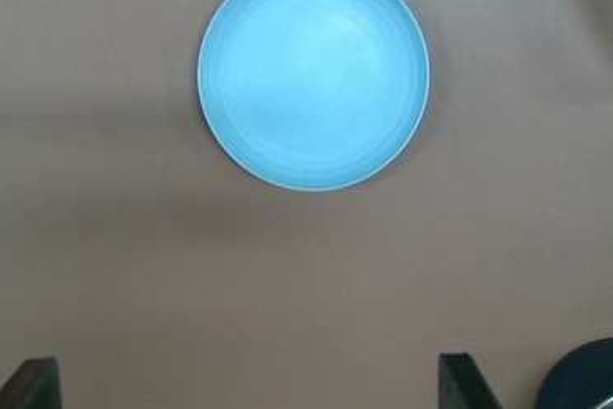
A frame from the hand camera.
claw alignment to the blue plate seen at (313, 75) - 3.2 cm right and 6.1 cm up
camera range to the blue plate - 57.4 cm
